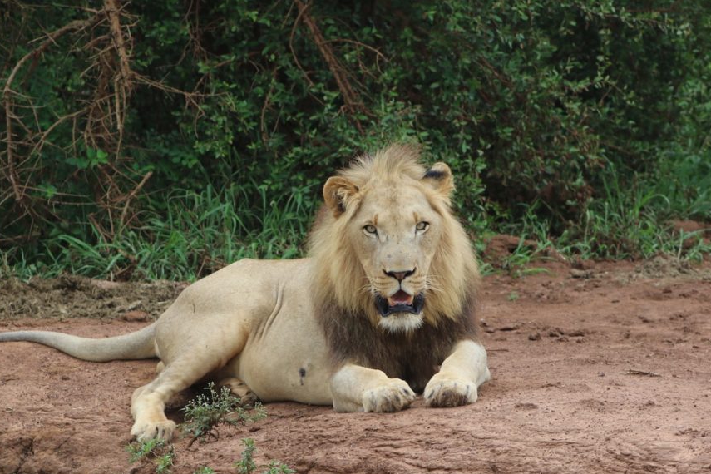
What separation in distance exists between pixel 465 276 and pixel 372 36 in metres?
7.75

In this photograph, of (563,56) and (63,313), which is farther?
(563,56)

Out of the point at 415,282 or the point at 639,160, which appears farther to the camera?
the point at 639,160

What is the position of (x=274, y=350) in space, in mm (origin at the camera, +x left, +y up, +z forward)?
(359, -505, 11201)

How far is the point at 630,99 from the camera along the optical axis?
20179 millimetres

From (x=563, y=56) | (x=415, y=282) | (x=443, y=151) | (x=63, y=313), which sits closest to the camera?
(x=415, y=282)

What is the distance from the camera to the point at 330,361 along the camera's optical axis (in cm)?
1065

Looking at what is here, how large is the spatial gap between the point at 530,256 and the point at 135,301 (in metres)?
3.59

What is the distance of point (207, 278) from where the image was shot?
1222cm

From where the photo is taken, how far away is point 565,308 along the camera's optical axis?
15533mm

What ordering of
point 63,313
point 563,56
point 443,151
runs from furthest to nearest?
point 563,56 → point 443,151 → point 63,313

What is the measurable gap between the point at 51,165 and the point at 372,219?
305 inches

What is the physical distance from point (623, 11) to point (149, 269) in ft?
15.0

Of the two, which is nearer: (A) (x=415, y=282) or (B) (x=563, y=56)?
(A) (x=415, y=282)

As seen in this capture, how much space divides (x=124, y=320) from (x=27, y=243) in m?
2.66

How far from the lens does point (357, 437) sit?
30.4ft

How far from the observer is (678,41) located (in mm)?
20056

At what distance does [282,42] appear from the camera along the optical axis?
58.1 ft

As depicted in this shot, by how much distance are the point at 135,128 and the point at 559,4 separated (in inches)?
131

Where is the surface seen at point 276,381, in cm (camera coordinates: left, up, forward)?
(35, -64, 1114)

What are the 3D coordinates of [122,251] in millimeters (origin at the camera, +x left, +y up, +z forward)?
(1537, -96, 16606)

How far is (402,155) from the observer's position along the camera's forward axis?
10743mm

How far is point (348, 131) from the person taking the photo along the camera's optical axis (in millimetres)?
16892
